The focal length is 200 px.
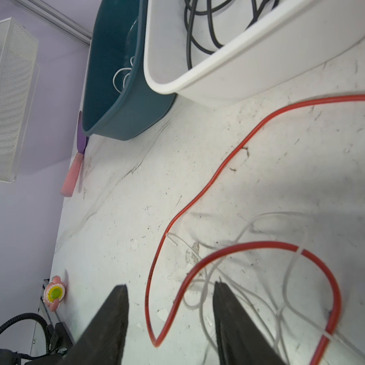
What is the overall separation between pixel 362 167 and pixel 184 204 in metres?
0.13

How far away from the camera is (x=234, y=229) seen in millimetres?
161

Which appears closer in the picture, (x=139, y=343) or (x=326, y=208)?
(x=326, y=208)

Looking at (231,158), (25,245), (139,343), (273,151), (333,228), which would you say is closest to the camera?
(333,228)

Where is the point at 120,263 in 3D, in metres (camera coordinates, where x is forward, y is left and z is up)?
(0.274, 0.084, -0.103)

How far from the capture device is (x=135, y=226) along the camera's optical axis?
262 mm

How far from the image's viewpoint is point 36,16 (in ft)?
1.84

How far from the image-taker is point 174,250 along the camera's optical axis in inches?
8.06

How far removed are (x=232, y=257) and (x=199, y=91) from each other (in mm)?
117

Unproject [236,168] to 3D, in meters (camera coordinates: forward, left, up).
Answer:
(0.168, -0.043, 0.010)

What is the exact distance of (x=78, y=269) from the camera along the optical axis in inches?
15.07

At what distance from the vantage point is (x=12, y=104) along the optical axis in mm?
410

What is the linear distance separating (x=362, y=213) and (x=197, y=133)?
0.14 metres

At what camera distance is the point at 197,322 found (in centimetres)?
17.2

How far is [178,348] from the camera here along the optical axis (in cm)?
18.1

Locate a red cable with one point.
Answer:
[353, 97]

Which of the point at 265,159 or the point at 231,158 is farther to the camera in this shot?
the point at 231,158

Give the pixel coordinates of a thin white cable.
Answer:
(278,214)

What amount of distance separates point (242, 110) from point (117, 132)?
164 millimetres
